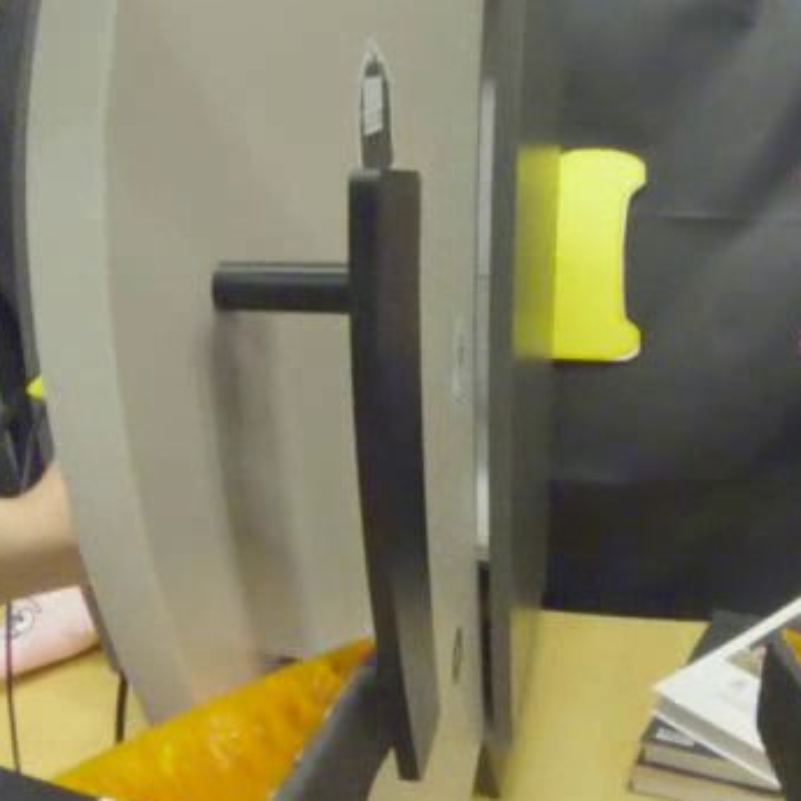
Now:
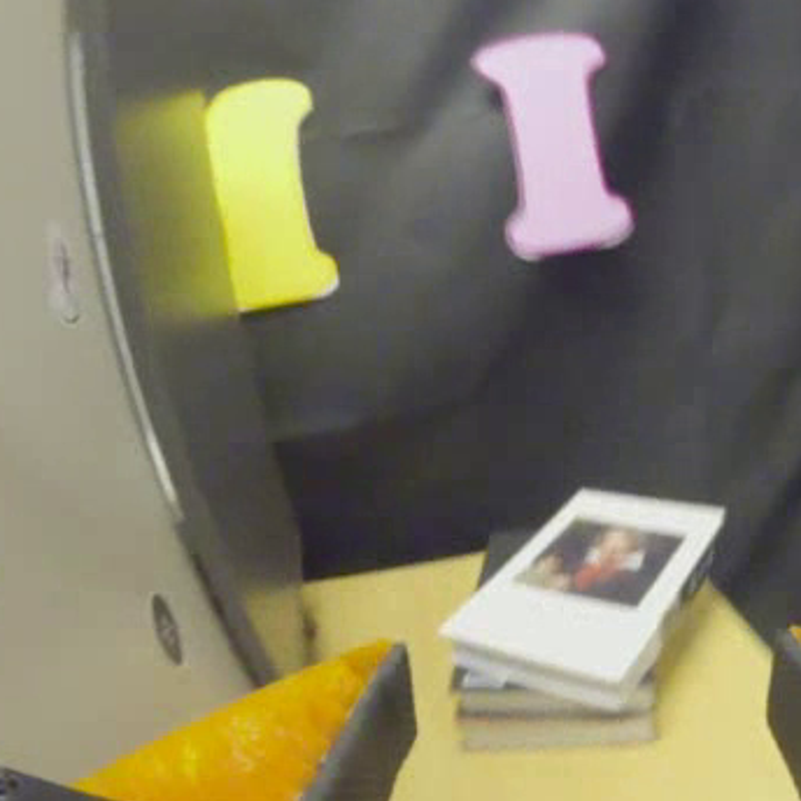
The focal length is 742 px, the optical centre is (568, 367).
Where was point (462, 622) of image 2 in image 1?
[672, 685]
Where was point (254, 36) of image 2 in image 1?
[606, 104]
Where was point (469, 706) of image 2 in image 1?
[649, 756]
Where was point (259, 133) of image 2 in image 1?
[596, 198]
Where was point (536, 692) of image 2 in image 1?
[717, 757]
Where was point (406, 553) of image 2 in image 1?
[633, 610]
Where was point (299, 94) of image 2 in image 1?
[636, 168]
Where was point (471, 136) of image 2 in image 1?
[789, 240]
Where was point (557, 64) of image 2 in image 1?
out of view
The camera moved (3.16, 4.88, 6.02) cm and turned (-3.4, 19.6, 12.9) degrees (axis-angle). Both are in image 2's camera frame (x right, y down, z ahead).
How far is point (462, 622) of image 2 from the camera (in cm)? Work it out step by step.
Match in image 1: (672, 685)
Lens distortion: too large to triangulate
Estimated depth ~ 52.8 cm
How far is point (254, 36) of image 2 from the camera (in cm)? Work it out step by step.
Match in image 1: (606, 104)
Lens distortion: too large to triangulate
Estimated depth ~ 68.2 cm
